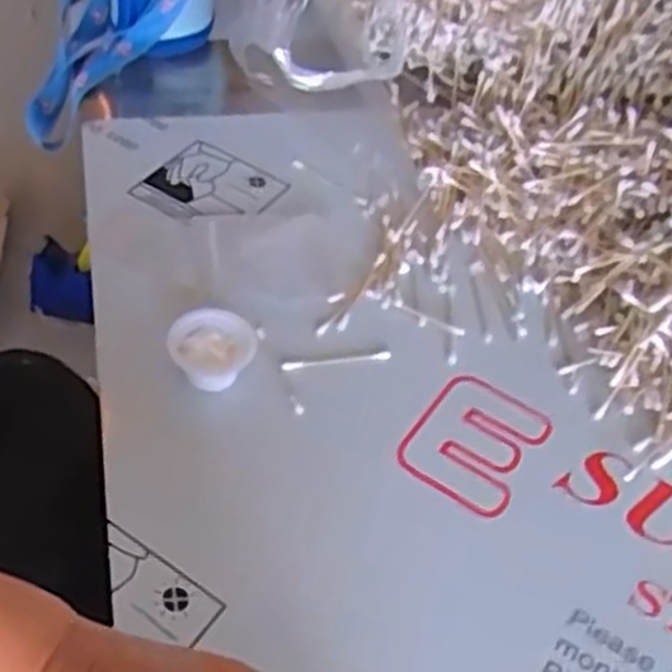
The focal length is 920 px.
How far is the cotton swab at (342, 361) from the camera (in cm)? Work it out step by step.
Edges: (279, 366), (391, 356)
Actual size: about 7.3 cm
Size in pixels = sqrt((391 - 279)^2 + (366 - 356)^2) = 112 px
Distance = focal length * actual size / size in pixels = 920 * 7.3 / 112 = 60.0 cm
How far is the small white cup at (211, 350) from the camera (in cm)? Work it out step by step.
Edges: (166, 344), (257, 344)
Actual size: about 5.8 cm
Size in pixels = 257 - 166 = 91 px
Distance = focal length * actual size / size in pixels = 920 * 5.8 / 91 = 58.6 cm
